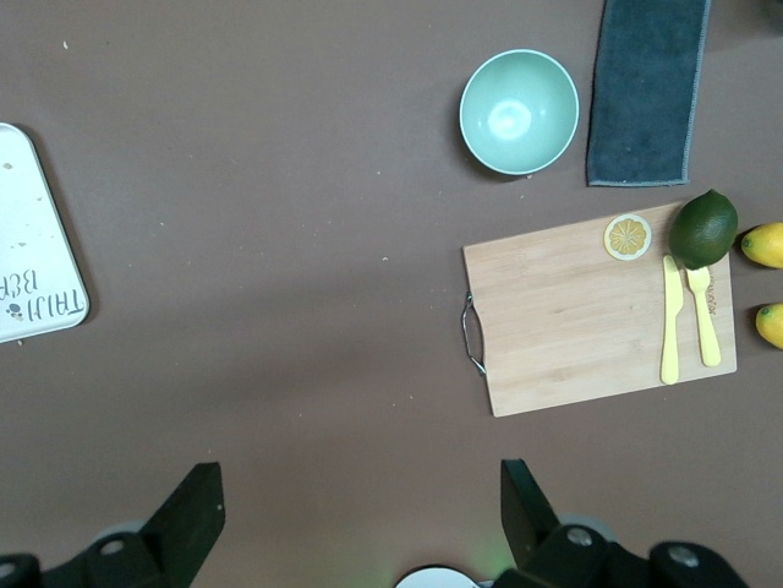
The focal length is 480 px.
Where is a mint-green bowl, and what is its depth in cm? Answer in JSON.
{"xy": [520, 101], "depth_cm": 56.2}
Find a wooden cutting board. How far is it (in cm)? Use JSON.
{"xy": [569, 315], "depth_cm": 61.2}
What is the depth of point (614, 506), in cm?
67.1
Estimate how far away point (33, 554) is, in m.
0.703
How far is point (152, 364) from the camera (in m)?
0.643
